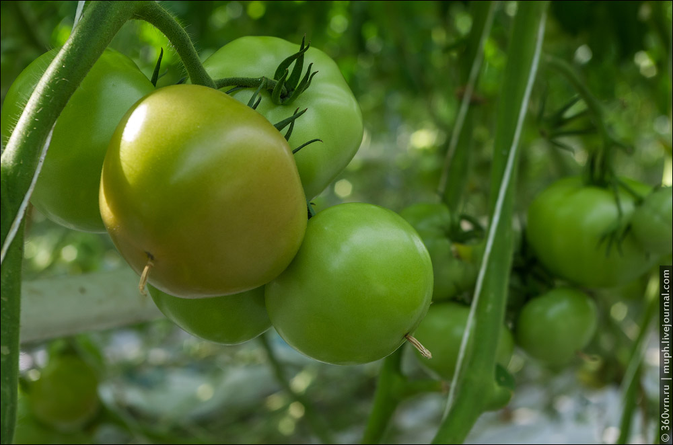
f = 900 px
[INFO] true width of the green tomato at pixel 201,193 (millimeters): 76
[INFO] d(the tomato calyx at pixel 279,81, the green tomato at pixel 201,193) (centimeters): 7.3
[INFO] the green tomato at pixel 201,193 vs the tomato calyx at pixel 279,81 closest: green tomato
